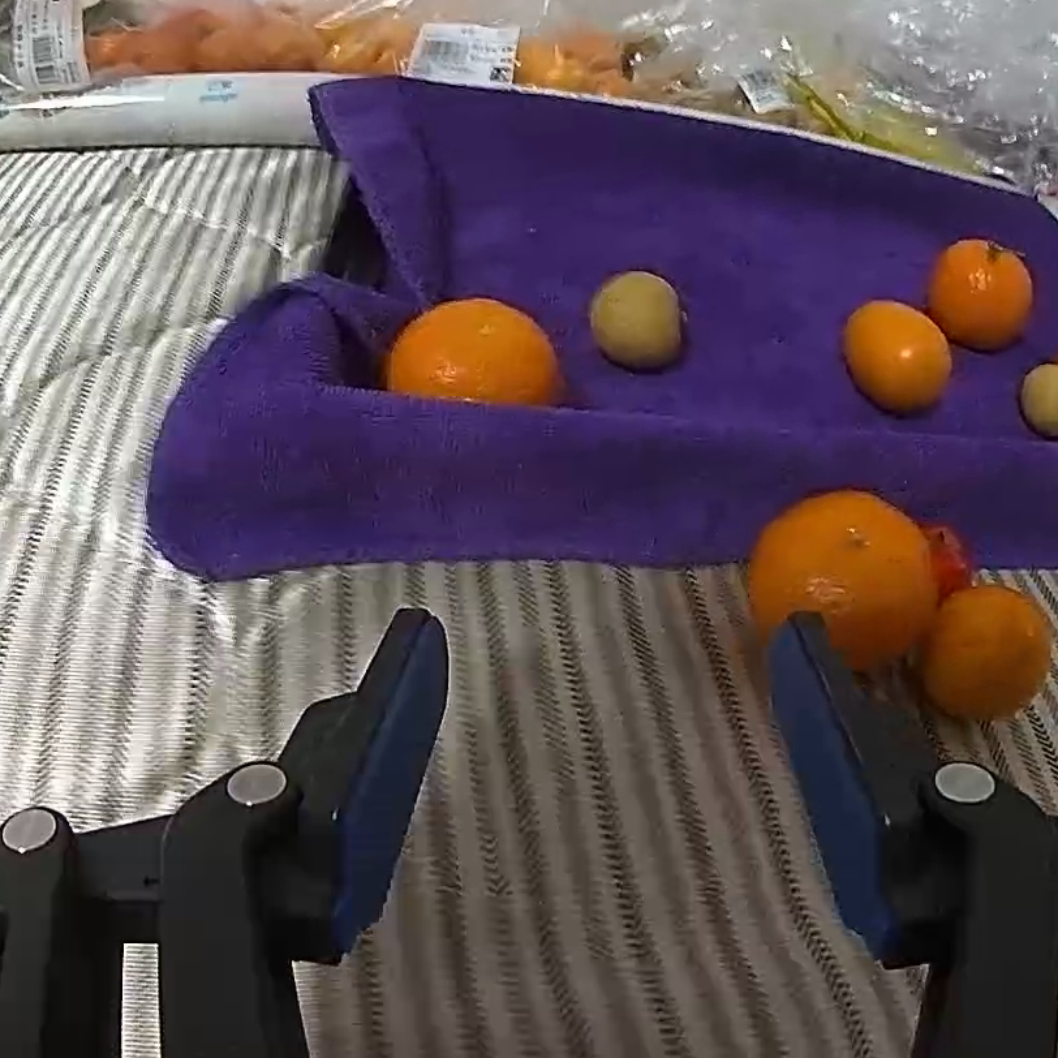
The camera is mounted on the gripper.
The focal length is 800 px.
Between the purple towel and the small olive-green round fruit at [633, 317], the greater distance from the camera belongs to the purple towel.
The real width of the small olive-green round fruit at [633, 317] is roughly 2.7 centimetres.
